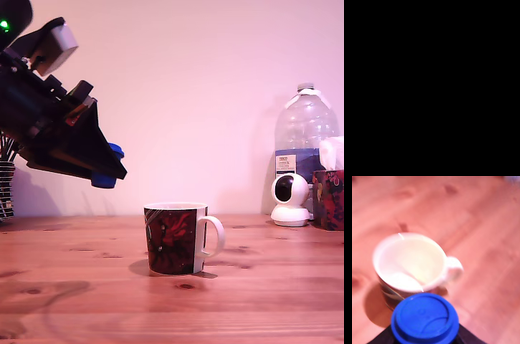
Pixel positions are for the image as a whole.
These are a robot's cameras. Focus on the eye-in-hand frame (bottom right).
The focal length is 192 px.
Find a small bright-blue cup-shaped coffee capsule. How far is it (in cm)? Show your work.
Location: (425, 321)
Opposite edges: (391, 322), (458, 322)
Span in the image = 458 − 391 = 67 px
Real span ≈ 3.4 cm
Depth = focal length × real span / span in the image = 192 × 3.4 / 67 = 9.7 cm
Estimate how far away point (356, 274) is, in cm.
29.1
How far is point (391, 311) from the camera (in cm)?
26.2
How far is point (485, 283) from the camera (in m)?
0.305
